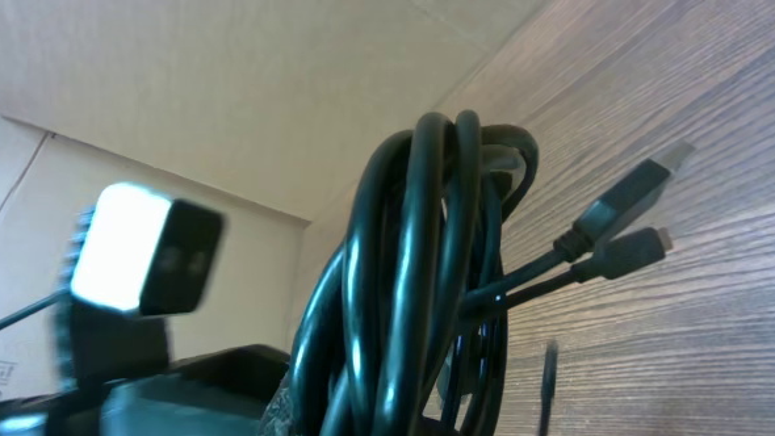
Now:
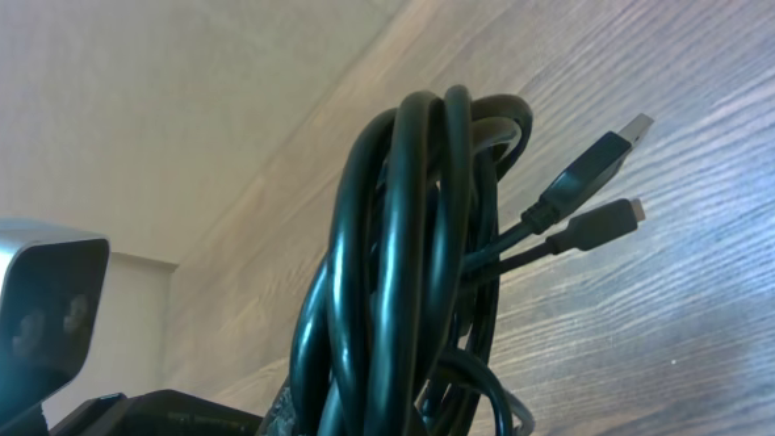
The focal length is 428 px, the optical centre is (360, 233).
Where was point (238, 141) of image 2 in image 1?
[384, 106]
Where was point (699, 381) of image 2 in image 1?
out of view
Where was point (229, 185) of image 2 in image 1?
[368, 150]
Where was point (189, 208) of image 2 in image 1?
[328, 169]
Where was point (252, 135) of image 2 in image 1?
[399, 102]
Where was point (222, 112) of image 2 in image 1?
[373, 76]
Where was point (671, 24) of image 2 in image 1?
out of view
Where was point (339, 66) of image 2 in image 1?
[502, 30]
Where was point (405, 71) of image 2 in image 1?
[585, 36]
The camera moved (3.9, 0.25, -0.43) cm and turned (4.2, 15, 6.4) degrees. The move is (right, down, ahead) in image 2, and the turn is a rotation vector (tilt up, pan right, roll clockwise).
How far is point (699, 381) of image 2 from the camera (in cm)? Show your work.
Same point in image 1: out of view, so can't triangulate
Depth ≈ 25.2 cm
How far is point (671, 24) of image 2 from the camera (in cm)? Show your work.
Same point in image 1: out of view, so can't triangulate
Depth ≈ 31.0 cm
